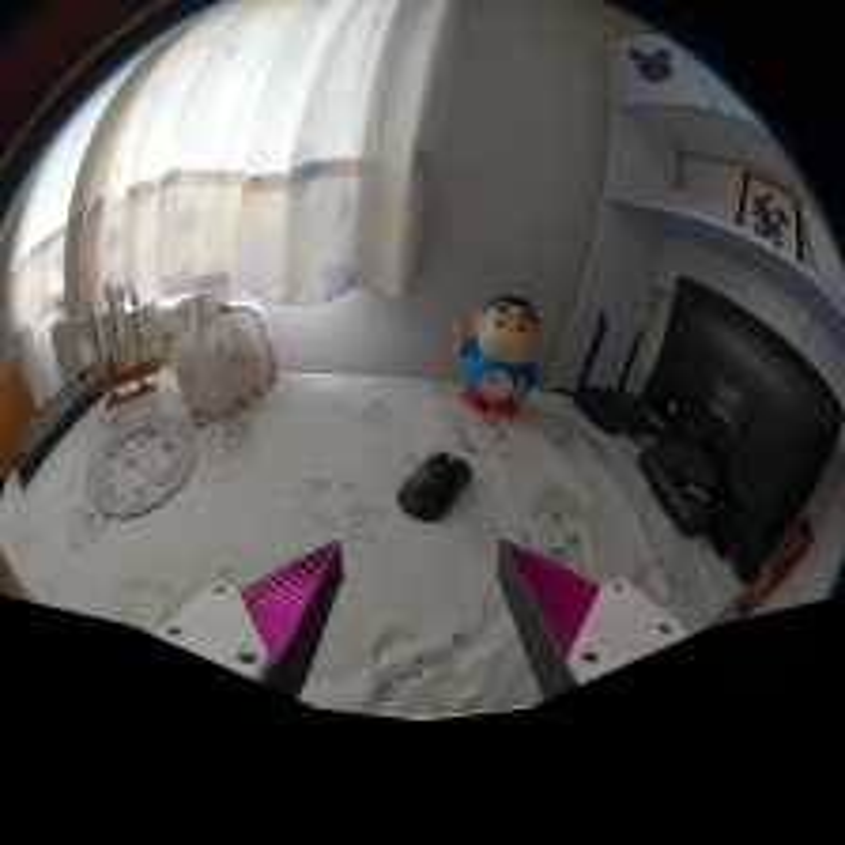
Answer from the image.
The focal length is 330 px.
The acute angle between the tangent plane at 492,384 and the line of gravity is 2 degrees.
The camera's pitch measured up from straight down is 55 degrees.
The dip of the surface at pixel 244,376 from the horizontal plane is 85 degrees.
